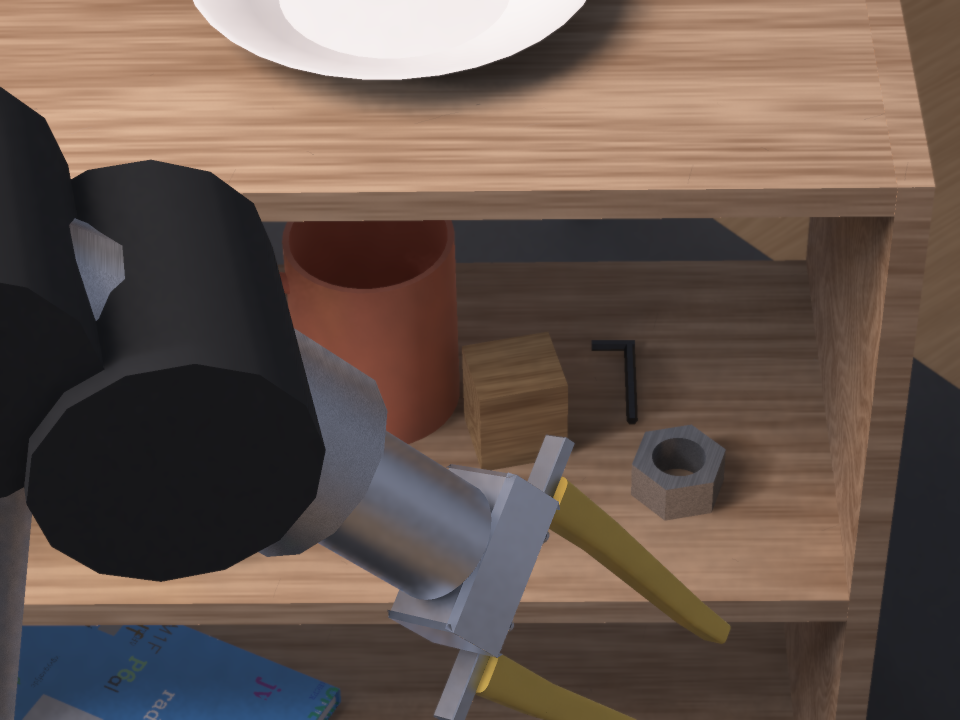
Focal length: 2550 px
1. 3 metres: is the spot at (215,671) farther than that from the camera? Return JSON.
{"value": false}
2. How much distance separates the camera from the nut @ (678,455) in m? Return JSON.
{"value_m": 1.18}
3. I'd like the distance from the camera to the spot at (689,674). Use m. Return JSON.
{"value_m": 1.40}
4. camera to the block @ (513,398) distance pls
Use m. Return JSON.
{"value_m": 1.16}
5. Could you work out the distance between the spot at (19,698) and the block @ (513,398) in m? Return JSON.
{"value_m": 0.38}
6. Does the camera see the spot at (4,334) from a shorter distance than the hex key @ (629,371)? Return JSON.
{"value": true}
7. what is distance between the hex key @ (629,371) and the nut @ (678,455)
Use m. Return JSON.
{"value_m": 0.07}
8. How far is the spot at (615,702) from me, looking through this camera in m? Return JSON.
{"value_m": 1.39}
